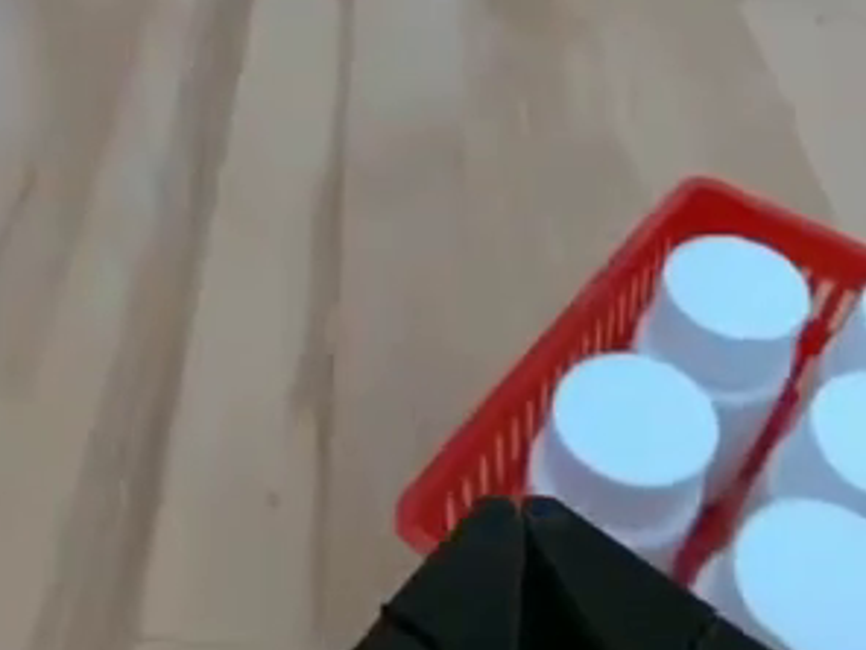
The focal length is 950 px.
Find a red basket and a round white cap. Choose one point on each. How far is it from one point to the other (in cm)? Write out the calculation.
Red basket: at (478, 469), depth ≈ 22.0 cm
Round white cap: at (729, 308), depth ≈ 22.1 cm
Gap across the image ≈ 7.0 cm
Depth gap = 22.1 - 22.0 = 0.1 cm
Total distance = sqrt(gap across the image^2 + depth gap^2) = sqrt(7.0^2 + 0.1^2) = 7.0 cm
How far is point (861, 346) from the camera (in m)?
0.221
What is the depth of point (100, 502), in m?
0.267
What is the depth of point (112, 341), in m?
0.307
